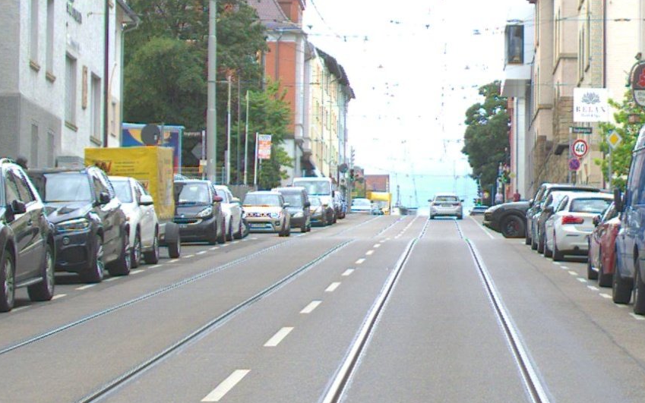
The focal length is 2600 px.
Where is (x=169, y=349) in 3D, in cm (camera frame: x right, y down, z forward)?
(-133, 129, 2291)

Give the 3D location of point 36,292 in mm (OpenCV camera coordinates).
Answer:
(-3305, 1045, 30372)

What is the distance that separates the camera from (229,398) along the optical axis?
17864 mm

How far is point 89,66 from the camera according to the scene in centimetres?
6351

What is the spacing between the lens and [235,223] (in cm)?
6074

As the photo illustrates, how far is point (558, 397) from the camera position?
60.9 feet

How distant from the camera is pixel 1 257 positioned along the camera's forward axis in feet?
92.4

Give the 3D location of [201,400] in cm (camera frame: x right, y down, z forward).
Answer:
(-82, 135, 1778)

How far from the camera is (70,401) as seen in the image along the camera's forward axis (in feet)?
57.6

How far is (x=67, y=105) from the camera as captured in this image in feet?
196

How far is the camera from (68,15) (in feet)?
198

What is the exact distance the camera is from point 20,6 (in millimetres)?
56954
